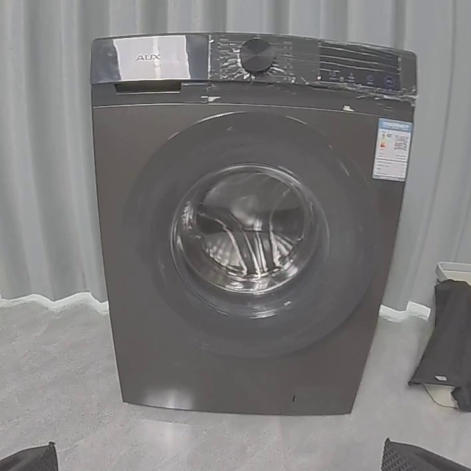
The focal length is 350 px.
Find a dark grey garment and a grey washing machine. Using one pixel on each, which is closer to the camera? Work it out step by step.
Dark grey garment: at (463, 309), depth ~ 71.7 cm
Grey washing machine: at (255, 159), depth ~ 60.2 cm
Depths: 60.2 < 71.7
Closer to the camera: grey washing machine
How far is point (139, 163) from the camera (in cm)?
61.8
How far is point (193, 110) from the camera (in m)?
0.569
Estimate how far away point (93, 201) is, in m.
1.130
